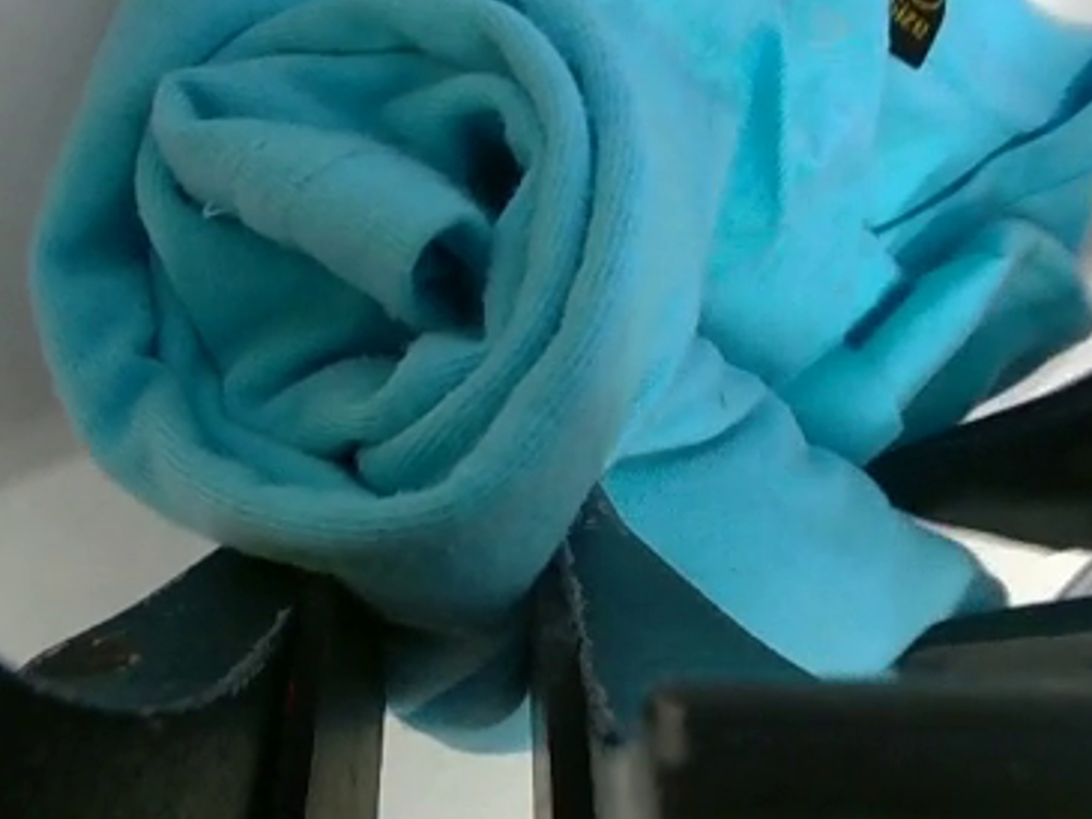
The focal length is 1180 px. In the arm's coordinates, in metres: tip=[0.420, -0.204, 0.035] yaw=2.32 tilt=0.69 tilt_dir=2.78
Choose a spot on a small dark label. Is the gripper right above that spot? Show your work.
Small dark label: at (916, 10)
Where the gripper would land: (367, 349)
Gap right in the image ≈ 0.120 m
Gap up in the image ≈ 0.025 m
Image right, in the arm's axes = (cos(yaw), sin(yaw)) = (cos(2.32), sin(2.32)) = (-0.681, 0.732)
Image up, in the arm's axes = (-sin(yaw), cos(yaw)) = (-0.732, -0.681)
Move = gap right · image right + gap up · image up = 0.120 · (-0.681, 0.732) + 0.025 · (-0.732, -0.681) = (-0.100, 0.071) m
Goal = tip + move = (0.420, -0.204) + (-0.100, 0.071) = (0.320, -0.133) m
Distance to move = √((-0.100)² + 0.071²) = 0.123 m
Lined up (within 0.02 m)? 0.123 ≥ 0.02, so no
